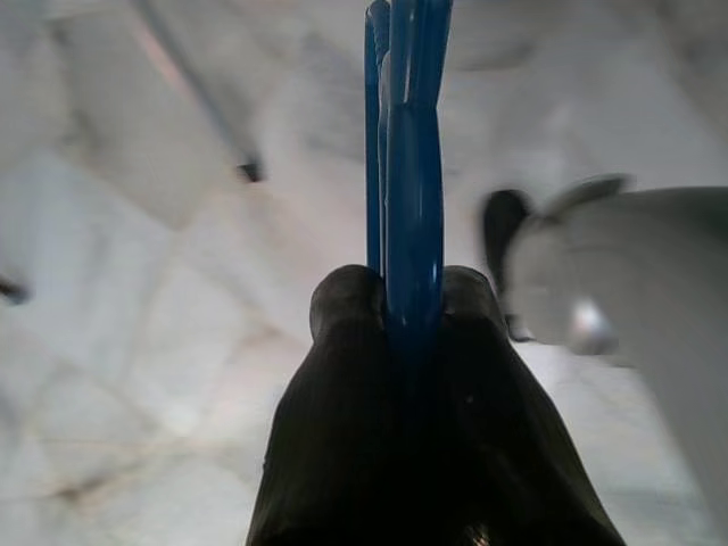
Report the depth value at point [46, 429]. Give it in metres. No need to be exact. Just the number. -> 0.78
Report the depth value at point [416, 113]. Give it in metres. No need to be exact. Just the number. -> 0.07
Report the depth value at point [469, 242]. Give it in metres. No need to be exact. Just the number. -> 0.58
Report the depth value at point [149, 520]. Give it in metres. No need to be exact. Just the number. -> 0.77
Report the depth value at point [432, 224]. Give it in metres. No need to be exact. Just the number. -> 0.07
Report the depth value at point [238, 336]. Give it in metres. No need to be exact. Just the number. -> 0.65
